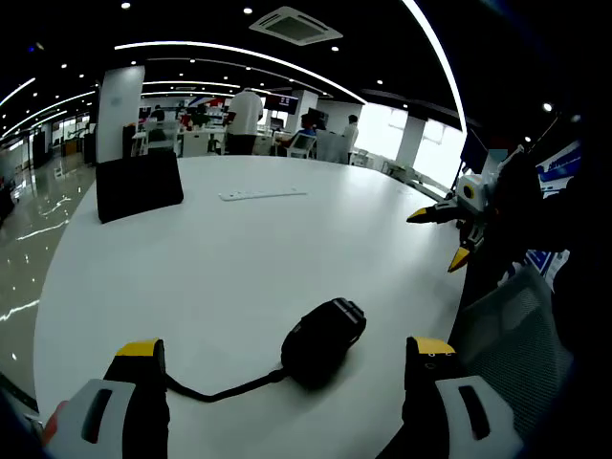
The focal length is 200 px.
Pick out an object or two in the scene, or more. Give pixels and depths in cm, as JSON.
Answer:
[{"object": "tape measure", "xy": [325, 338], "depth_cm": 15.7}]

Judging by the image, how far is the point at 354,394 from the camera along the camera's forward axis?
17.1 cm

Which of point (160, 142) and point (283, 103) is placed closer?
point (160, 142)

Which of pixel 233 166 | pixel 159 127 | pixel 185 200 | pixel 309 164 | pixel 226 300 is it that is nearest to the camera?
pixel 226 300

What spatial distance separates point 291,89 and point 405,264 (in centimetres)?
746.7

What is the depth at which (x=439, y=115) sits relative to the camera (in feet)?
12.288

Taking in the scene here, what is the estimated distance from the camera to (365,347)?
0.229m

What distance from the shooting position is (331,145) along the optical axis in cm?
191.2

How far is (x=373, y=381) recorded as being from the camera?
187 mm

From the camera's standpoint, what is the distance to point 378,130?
5.232 metres

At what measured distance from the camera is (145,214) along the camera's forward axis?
0.362m

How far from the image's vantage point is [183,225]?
36.5 centimetres

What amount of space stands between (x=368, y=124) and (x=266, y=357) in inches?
270.24

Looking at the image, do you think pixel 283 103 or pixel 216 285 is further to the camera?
pixel 283 103

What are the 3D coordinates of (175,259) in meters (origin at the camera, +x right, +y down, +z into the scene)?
(-0.197, 0.032, 0.283)

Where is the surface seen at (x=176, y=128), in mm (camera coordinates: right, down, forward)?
(-1769, -1628, 2233)

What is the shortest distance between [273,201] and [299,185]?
0.223 metres

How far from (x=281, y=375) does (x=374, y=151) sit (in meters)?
6.546
